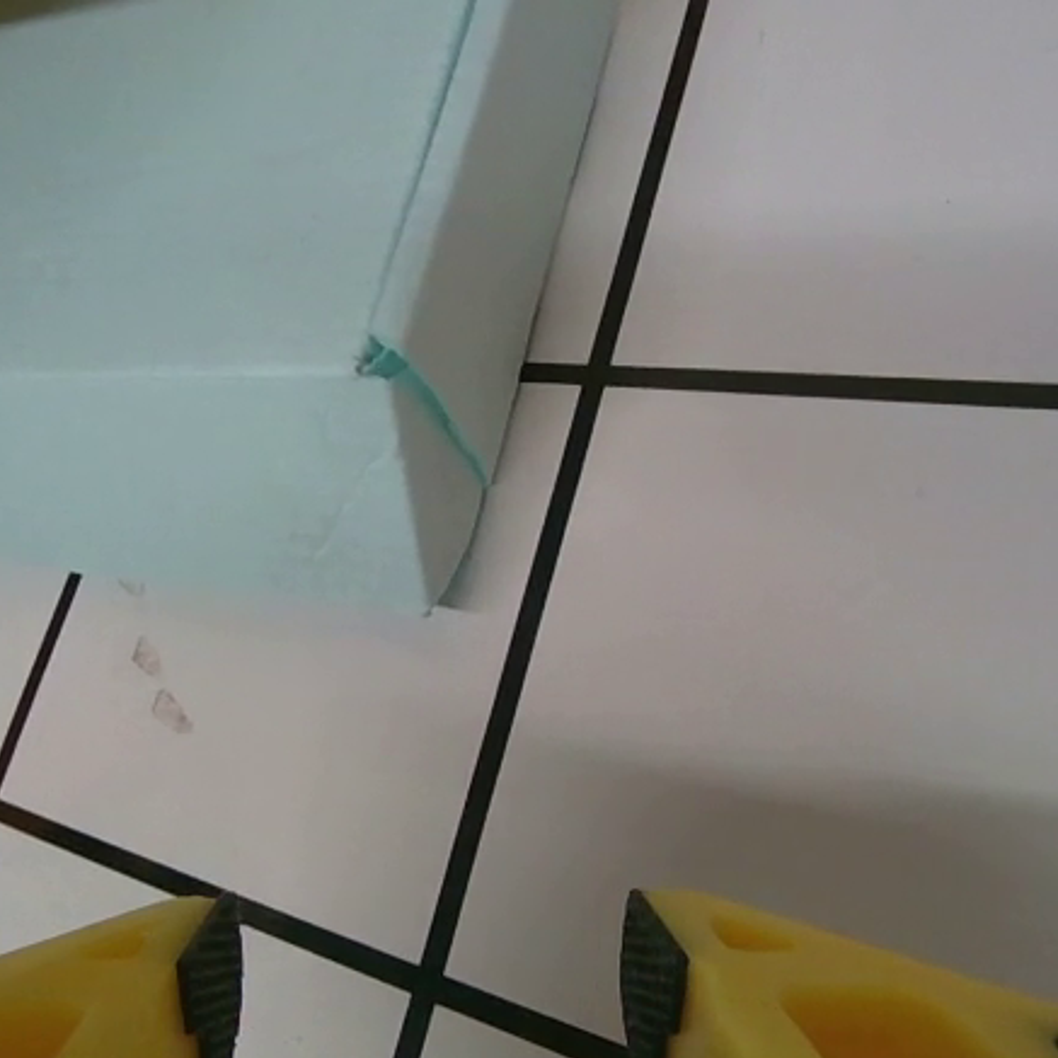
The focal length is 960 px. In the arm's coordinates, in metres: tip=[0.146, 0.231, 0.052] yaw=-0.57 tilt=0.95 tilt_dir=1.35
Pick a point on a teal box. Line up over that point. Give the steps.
Teal box: at (170, 303)
Where the gripper would land: (573, 959)
Offset right in the image ≈ -0.044 m
Offset up in the image ≈ 0.096 m
Image right, in the arm's axes = (cos(yaw), sin(yaw)) = (cos(-0.57), sin(-0.57)) = (0.842, -0.540)
Image up, in the arm's axes = (-sin(yaw), cos(yaw)) = (0.540, 0.842)
Move = offset right * image right + offset up * image up = -0.044 * (0.842, -0.540) + 0.096 * (0.540, 0.842) = (0.015, 0.105) m
New position = tip + move = (0.146, 0.231) + (0.015, 0.105) = (0.161, 0.336) m
Length of the move = sqrt(0.015^2 + 0.105^2) = 0.106 m
Lined up before the move (within 0.02 m)? 0.106 >= 0.02, so no
